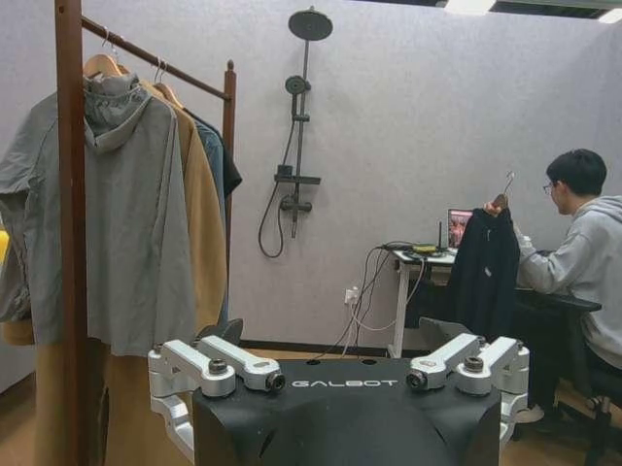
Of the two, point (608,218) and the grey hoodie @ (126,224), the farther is point (608,218).
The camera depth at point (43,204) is 0.87m.
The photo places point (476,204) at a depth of 2.36m.
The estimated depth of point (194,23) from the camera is 2.27m.
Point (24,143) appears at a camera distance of 0.89m.
